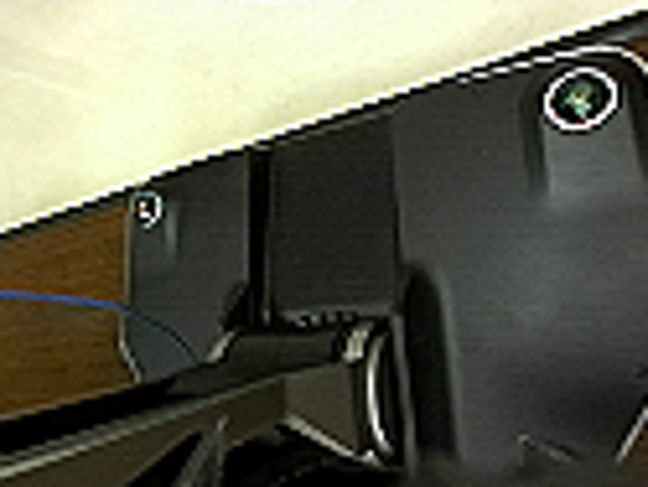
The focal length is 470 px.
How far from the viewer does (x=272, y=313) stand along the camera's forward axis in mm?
579

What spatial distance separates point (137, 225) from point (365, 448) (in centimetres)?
46.5

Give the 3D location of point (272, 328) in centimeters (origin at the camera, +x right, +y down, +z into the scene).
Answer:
(-5.1, 8.4, 46.0)

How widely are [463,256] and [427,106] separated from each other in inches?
6.34

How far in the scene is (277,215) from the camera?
2.010ft

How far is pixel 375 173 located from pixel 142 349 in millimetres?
406

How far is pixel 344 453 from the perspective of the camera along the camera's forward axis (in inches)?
14.26

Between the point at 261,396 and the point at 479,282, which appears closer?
the point at 261,396

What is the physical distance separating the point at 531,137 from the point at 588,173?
5.9cm

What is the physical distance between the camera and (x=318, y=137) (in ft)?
2.003

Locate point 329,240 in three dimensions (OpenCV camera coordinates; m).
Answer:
(0.006, -0.003, 0.564)

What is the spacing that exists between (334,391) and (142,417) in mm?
165

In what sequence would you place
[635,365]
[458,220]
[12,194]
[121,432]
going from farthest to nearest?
[12,194] > [458,220] > [635,365] > [121,432]

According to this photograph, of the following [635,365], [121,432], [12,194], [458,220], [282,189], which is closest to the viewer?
[121,432]

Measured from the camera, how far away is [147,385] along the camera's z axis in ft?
1.045

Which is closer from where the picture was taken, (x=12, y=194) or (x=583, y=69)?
(x=583, y=69)

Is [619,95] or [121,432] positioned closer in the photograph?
[121,432]

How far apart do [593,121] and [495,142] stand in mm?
81

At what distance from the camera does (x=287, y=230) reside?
23.52 inches

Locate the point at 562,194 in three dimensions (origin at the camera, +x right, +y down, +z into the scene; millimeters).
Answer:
(213, -44, 432)

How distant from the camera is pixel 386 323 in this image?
0.426 metres

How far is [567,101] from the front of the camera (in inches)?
17.07

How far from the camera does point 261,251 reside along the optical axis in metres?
0.590
